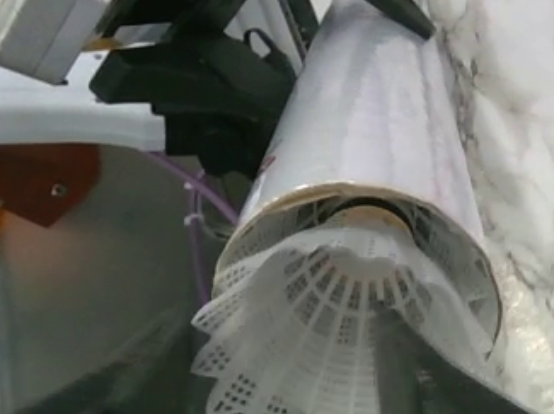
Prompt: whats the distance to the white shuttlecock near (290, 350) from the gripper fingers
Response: 1.7 cm

